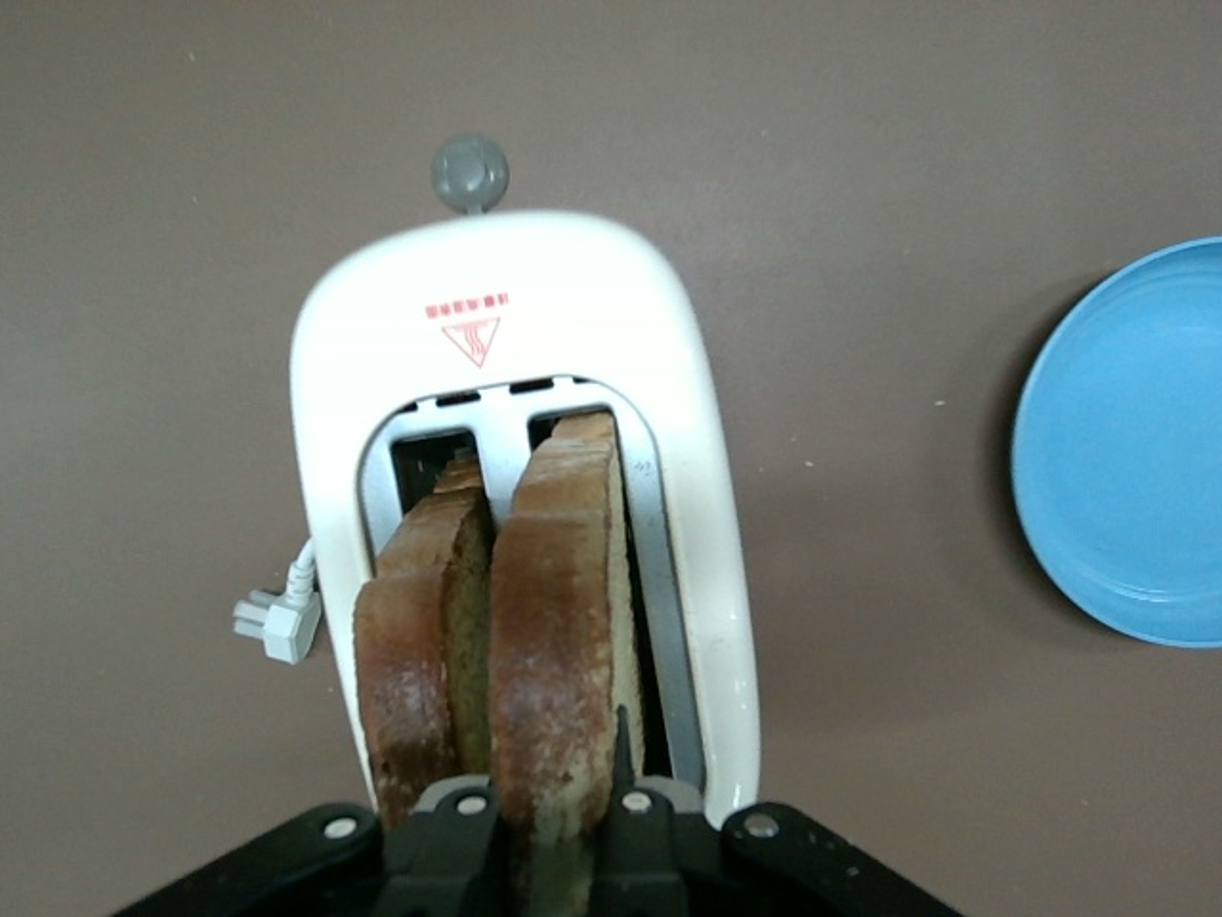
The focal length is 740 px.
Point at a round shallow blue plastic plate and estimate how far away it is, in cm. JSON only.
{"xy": [1117, 428], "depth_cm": 36.8}
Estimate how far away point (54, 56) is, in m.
0.35
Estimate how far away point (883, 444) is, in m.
0.38
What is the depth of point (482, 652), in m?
0.18
